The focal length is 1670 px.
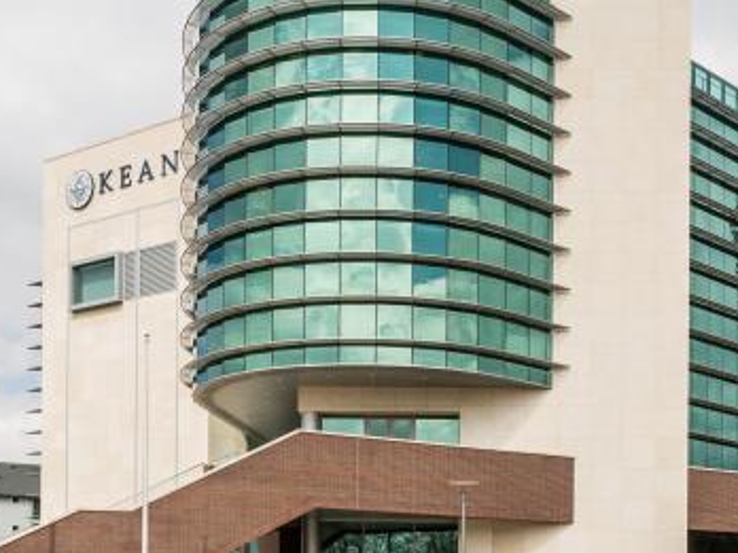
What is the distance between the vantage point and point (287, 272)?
65502mm

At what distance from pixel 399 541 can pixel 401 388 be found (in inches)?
246

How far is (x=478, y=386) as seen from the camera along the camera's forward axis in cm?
6914

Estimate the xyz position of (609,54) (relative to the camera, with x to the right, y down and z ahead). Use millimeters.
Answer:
(10376, -9602, 71358)

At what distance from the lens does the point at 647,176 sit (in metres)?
71.1

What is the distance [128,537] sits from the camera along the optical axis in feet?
182

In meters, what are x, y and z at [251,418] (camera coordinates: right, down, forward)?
(-5.56, 6.71, 79.64)

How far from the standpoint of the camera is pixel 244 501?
58427 millimetres

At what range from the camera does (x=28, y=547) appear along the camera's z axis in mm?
53426

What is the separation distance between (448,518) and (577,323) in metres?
10.1

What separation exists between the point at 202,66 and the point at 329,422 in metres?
15.9

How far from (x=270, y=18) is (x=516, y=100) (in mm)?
10750

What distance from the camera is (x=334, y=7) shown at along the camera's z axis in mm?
65162

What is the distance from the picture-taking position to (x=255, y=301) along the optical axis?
2605 inches

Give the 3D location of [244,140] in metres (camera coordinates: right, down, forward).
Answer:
(-4.95, -5.42, 66.70)

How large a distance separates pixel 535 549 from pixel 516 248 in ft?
41.0

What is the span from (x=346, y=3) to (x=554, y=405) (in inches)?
744

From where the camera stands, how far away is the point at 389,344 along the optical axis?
64.5 metres
